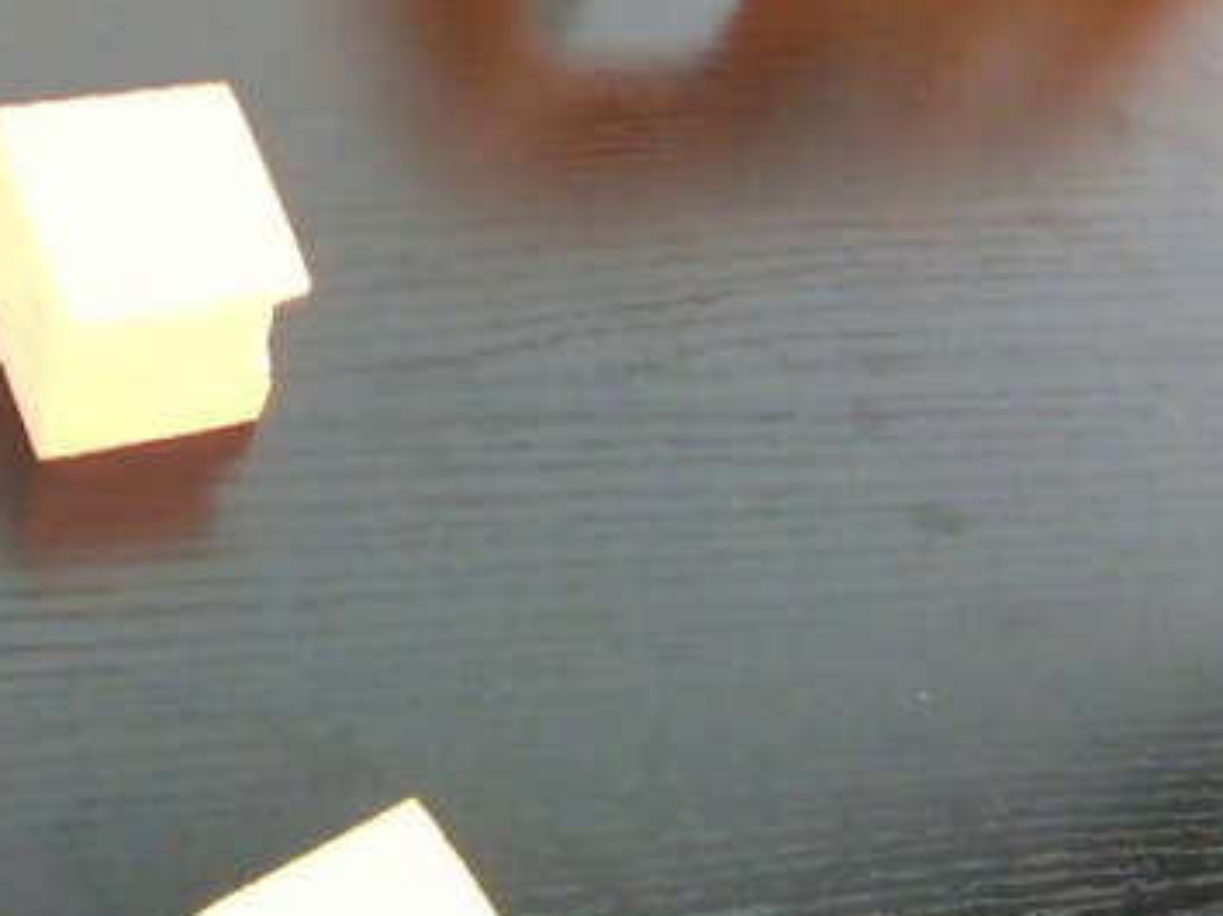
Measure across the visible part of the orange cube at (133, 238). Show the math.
Actual size ≈ 5.1 cm
Edge pixels: (107, 93), (169, 437)
Size in pixels = √((169 − 107)² + (437 − 93)²) = 350 px
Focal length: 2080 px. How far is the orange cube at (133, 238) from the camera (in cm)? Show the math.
Distance from the camera = focal length × actual size / size in pixels = 2080 × 5.1 / 350 = 30.3 cm
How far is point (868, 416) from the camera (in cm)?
36.8
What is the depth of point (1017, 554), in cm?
36.2
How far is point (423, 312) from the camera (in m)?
0.35
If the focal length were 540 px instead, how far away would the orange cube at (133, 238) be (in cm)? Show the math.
Distance from the camera = focal length × actual size / size in pixels = 540 × 5.1 / 350 = 7.9 cm
